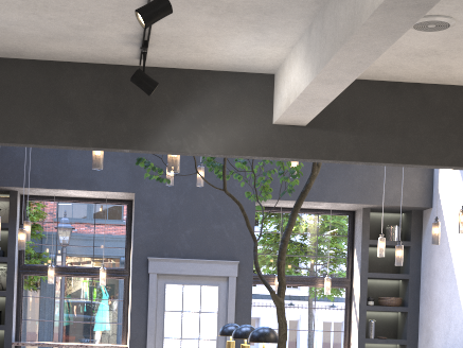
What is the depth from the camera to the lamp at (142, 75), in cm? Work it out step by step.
Edges: (141, 55), (155, 88)
Real span across the line of sight ≈ 19.5 cm
Span in pixels = √((155 − 141)² + (88 − 55)²) = 36 px
Focal length ≈ 940 px
Distance = focal length × real span ÷ span in pixels = 940 × 19.5 ÷ 36 = 509.2 cm
